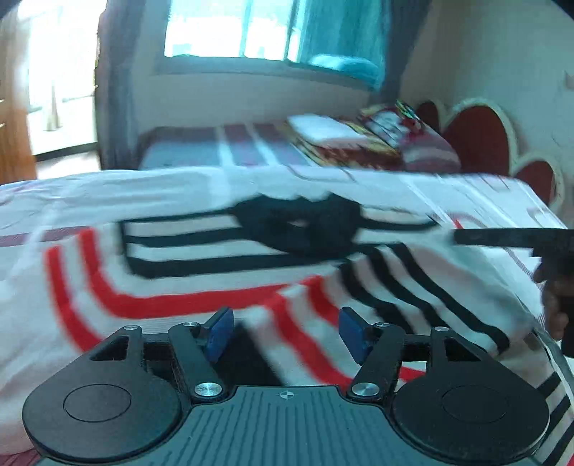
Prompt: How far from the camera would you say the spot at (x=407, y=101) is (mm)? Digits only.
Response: 1861

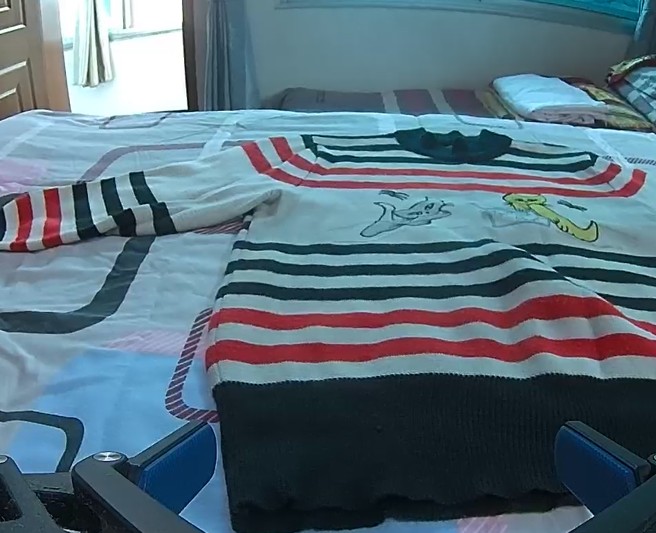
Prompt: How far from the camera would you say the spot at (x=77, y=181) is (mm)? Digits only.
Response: 606

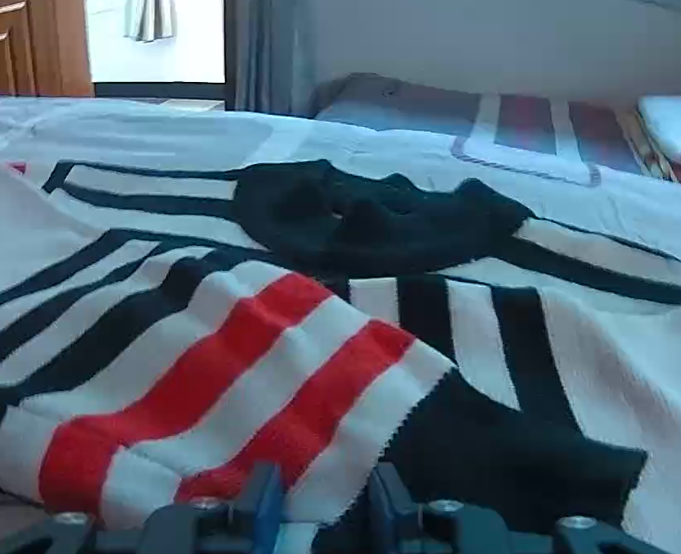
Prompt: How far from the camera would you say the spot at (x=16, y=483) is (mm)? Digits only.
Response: 155

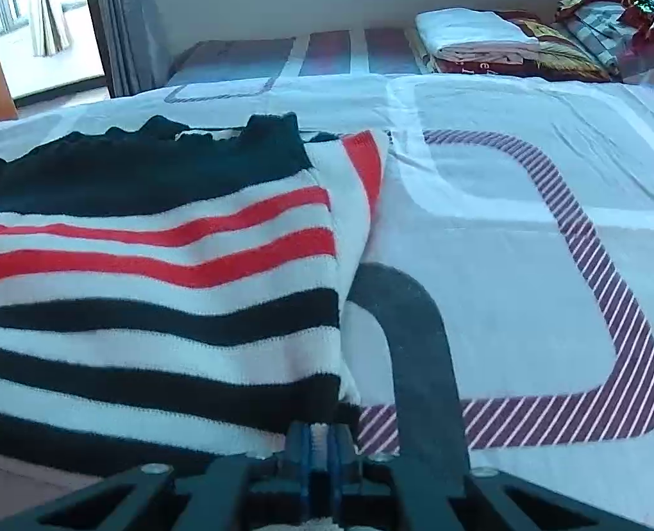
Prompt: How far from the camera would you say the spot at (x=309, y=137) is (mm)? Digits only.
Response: 341

